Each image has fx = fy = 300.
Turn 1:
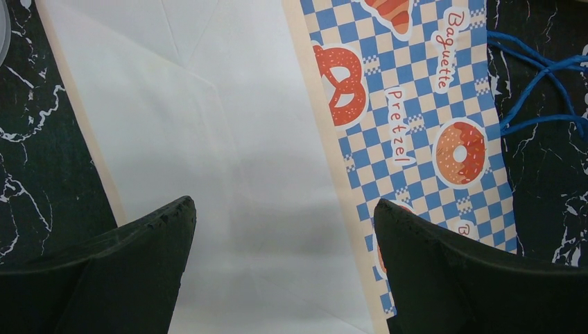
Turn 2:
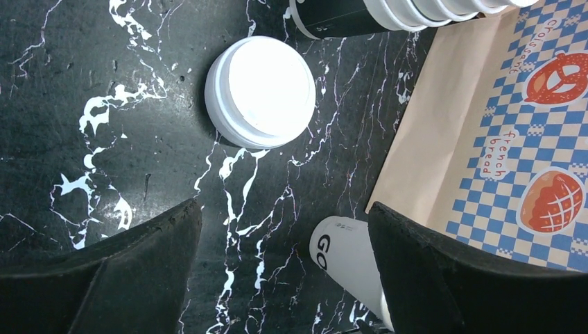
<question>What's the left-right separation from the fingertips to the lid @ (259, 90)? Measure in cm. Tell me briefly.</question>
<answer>Something like 2 centimetres to the left.</answer>
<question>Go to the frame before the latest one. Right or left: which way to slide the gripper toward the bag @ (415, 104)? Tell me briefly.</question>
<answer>Right!</answer>
